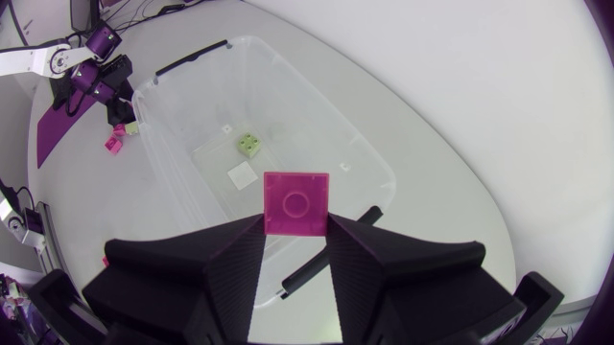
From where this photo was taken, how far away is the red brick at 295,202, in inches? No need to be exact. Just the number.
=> 4
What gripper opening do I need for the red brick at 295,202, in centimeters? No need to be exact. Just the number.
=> 3
